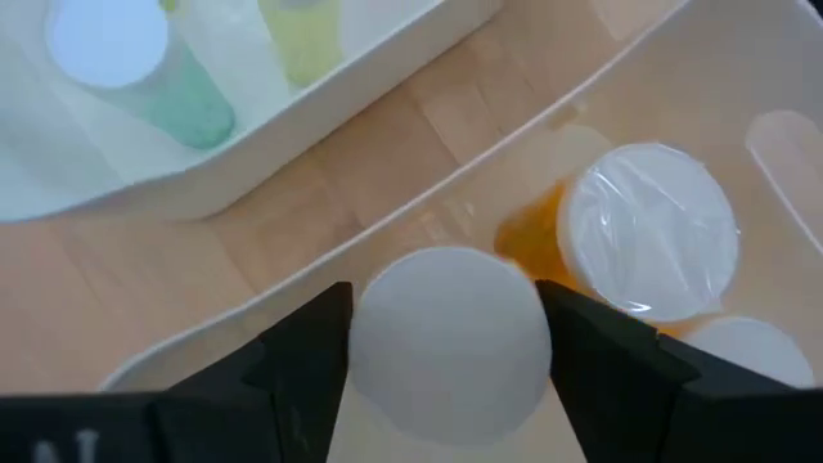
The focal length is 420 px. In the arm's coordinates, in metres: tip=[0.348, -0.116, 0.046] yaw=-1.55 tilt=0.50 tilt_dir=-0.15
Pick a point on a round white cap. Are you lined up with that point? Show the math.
Round white cap: pixel (450, 351)
Spot straight below the gripper: (449, 299)
Offset right in the image ≈ -0.004 m
Offset up in the image ≈ -0.011 m
Image right, in the arm's axes = (cos(yaw), sin(yaw)) = (cos(-1.55), sin(-1.55)) = (0.021, -1.000)
Image up, in the arm's axes = (-sin(yaw), cos(yaw)) = (1.000, 0.021)
Move = offset right * image right + offset up * image up = -0.004 * (0.021, -1.000) + (-0.011) * (1.000, 0.021) = (-0.011, 0.004) m
Target = tip + move = (0.348, -0.116) + (-0.011, 0.004) = (0.337, -0.112) m
Length of the move = sqrt((-0.011)^2 + 0.004^2) = 0.012 m
Lined up (within 0.02 m)? 0.012 < 0.02, so yes
